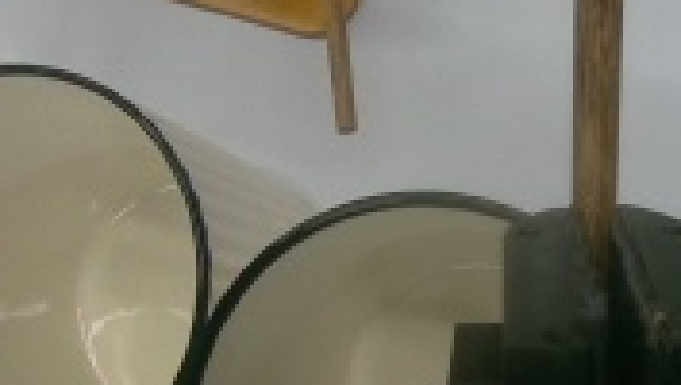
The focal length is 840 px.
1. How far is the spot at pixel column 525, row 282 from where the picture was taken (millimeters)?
Its depth is about 89 millimeters.
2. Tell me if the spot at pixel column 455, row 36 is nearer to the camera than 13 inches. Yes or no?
Yes.
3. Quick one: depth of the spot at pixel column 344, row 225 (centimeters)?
Estimated at 16.0 centimeters.
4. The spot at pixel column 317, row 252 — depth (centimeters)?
Roughly 16.9 centimeters from the viewpoint.
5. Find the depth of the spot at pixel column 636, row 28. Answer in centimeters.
Its depth is about 24.3 centimeters.
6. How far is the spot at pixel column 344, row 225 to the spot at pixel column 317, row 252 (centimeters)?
I get 1.1 centimeters.
